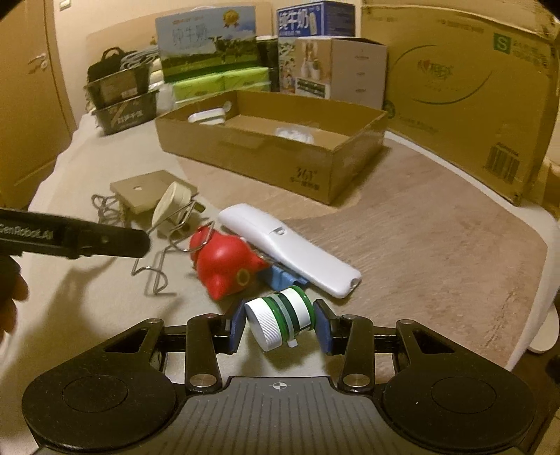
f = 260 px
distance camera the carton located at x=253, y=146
roughly 288 millimeters
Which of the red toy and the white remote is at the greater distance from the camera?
the white remote
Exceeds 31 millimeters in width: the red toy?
yes
